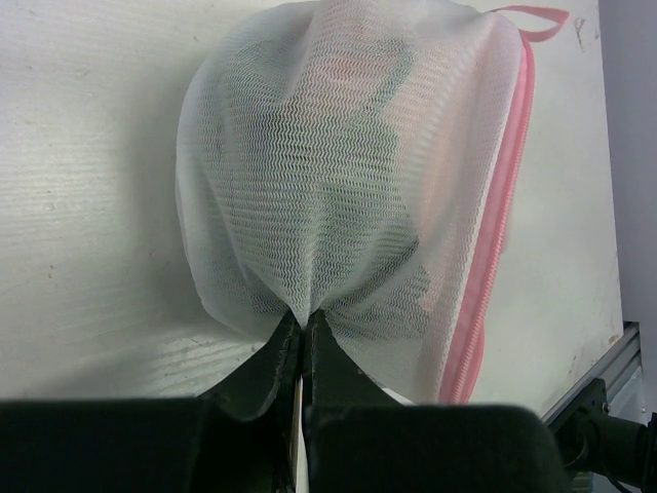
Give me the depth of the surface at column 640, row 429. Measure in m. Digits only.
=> 0.401
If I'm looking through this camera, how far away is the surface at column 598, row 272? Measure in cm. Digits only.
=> 54.4
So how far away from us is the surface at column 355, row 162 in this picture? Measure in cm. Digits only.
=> 12.4
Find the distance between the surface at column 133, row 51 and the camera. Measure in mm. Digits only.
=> 169
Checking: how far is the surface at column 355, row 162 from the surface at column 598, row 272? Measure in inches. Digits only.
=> 21.8
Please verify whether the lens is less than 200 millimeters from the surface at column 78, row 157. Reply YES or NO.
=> YES
